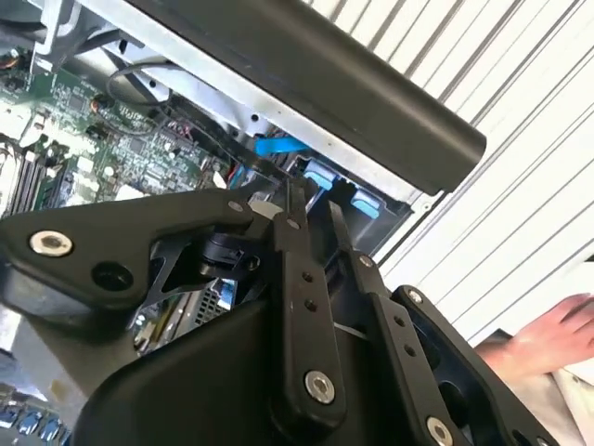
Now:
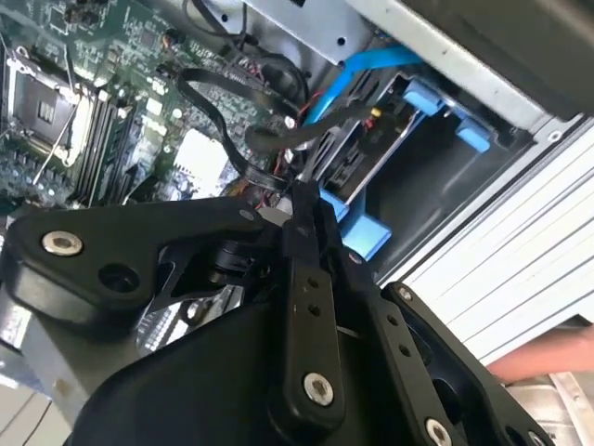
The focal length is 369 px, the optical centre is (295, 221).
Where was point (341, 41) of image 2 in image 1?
[254, 117]
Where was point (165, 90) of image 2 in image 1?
[96, 149]
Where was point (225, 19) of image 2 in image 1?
[152, 85]
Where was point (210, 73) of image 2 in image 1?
[140, 133]
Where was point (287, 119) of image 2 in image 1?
[216, 176]
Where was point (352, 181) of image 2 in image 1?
hidden
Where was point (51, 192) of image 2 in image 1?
out of view
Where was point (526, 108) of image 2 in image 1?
[401, 186]
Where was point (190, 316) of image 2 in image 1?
hidden
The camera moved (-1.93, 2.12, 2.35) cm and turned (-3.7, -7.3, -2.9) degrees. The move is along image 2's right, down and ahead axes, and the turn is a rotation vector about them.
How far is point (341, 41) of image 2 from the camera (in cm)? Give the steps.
In image 1: (254, 117)
Lens distortion: small
With the camera's turn undone = (254, 117) rotated by (3.7, 7.3, 2.9) degrees = (307, 91)
Parallax in y = 91 - 41 = 50 px
Pixels from centre = 91 - 221 = -130 px
Depth = (focal length * move down - pixels from centre * move ahead) / parallax = (369 * 2.12 - (-130) * 2.35) / 50 = (782.28 - (-305.5)) / 50 = 1087.78 / 50 = 21.8 cm
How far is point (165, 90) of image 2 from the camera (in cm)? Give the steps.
In image 1: (96, 149)
Lens distortion: small
With the camera's turn undone = (96, 149) rotated by (3.7, 7.3, 2.9) degrees = (155, 120)
Parallax in y = 120 - 90 = 30 px
Pixels from centre = 120 - 221 = -101 px
Depth = (focal length * move down - pixels from centre * move ahead) / parallax = (369 * 2.12 - (-101) * 2.35) / 30 = (782.28 - (-237.35)) / 30 = 1019.63 / 30 = 34.0 cm
